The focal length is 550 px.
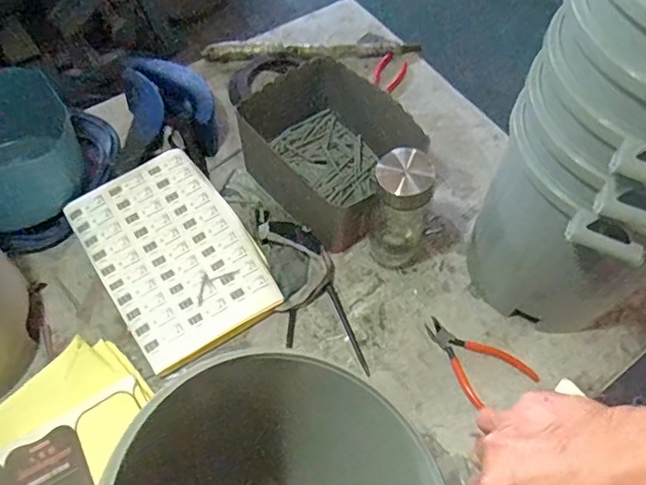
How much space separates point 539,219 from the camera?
0.691 meters

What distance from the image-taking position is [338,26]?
40.61 inches

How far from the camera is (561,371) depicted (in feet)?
2.287

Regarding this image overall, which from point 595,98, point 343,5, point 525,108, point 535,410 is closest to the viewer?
point 535,410

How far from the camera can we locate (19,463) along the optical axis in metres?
0.613

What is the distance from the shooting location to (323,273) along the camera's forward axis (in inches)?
28.48

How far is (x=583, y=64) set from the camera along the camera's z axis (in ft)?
1.436

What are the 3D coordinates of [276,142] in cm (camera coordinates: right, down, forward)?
(-7.2, -15.6, 86.7)

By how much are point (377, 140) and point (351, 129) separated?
51 millimetres

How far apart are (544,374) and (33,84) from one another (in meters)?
0.771

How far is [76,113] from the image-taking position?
88.6 centimetres

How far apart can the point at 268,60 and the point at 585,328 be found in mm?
654

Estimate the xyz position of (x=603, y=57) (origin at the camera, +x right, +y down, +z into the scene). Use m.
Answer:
(0.209, -0.138, 0.411)

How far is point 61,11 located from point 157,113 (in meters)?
1.014

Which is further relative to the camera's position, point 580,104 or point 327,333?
point 327,333

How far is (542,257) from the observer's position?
70.9 centimetres

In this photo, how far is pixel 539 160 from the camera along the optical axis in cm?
52.1

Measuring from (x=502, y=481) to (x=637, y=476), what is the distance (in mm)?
68

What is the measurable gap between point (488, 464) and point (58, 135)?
71.2cm

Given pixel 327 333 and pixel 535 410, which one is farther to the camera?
pixel 327 333

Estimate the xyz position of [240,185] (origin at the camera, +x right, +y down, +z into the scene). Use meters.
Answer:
(-0.126, -0.087, 0.846)

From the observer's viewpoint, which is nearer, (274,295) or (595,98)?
(595,98)

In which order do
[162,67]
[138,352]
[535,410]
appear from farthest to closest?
1. [162,67]
2. [138,352]
3. [535,410]
